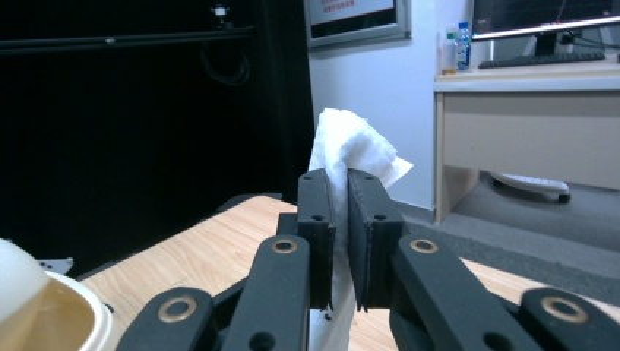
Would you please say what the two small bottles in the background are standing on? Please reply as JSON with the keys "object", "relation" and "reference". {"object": "two small bottles", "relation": "on", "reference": "desk"}
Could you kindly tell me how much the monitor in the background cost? I'm sorry, but its price can't be told from the photo.
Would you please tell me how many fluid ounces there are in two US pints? There are 32 US fluid ounces in two US pints.
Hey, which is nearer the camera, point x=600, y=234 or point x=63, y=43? It's point x=63, y=43.
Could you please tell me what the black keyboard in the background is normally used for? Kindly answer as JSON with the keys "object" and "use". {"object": "keyboard", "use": "typing text and commands into a computer"}
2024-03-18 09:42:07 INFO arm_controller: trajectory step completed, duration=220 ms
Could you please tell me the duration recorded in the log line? 220 ms
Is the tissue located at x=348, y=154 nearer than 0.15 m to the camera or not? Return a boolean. True
